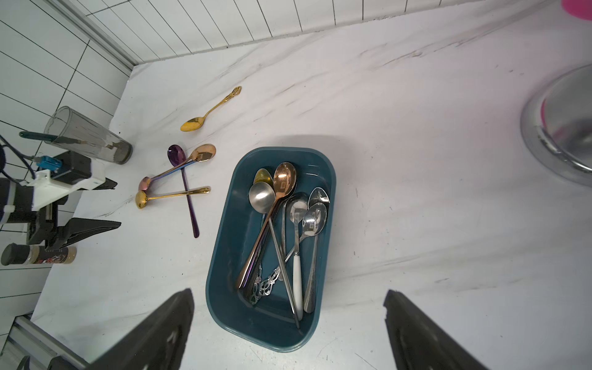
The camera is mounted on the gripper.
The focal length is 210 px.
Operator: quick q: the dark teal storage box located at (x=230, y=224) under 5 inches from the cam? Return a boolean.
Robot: False
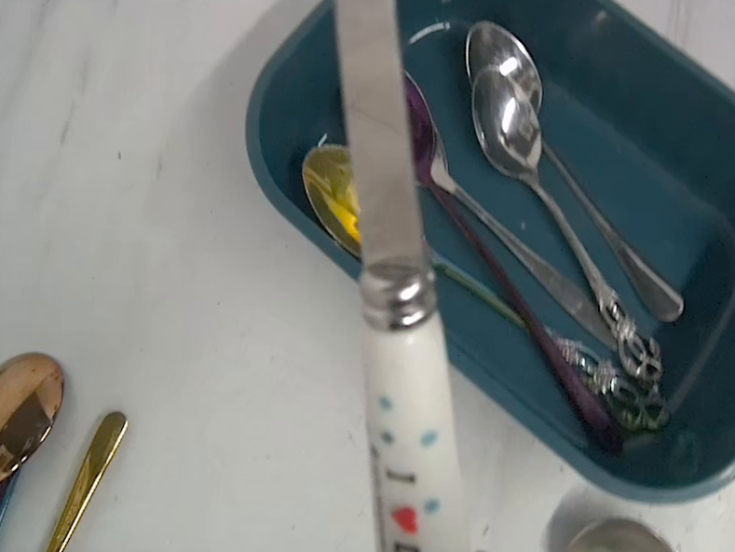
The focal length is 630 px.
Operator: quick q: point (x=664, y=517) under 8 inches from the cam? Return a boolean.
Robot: False
